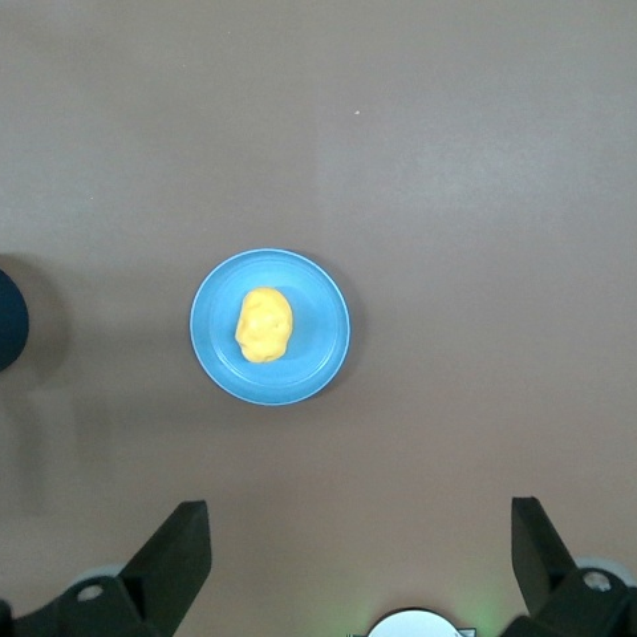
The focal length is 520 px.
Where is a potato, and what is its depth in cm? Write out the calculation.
Location: (266, 325)
Edges: (264, 287), (264, 362)
Span in pixels = 362 - 287 = 75 px
Real span ≈ 9.1 cm
Depth = focal length * real span / span in pixels = 520 * 9.1 / 75 = 63.1 cm
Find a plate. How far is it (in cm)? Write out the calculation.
Location: (220, 351)
Edges: (190, 327), (351, 327)
Span in pixels = 351 - 190 = 161 px
Real span ≈ 20.3 cm
Depth = focal length * real span / span in pixels = 520 * 20.3 / 161 = 65.6 cm
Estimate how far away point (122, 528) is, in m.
0.716
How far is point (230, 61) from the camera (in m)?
0.609
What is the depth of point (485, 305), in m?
0.665
